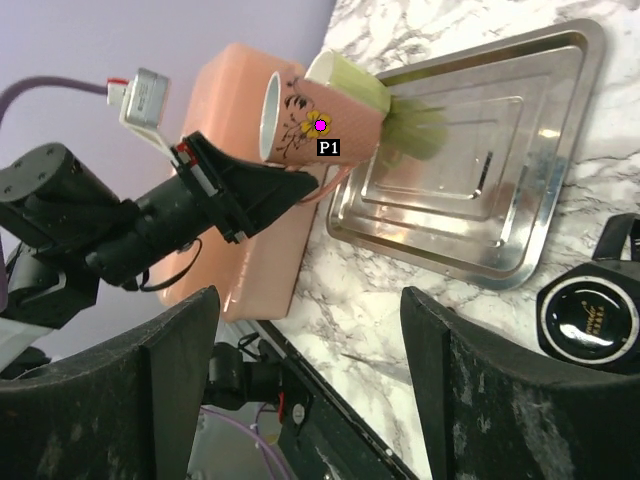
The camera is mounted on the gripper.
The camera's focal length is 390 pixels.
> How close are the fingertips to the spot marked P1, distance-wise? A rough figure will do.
The fingertips are 23 cm from the spot marked P1.
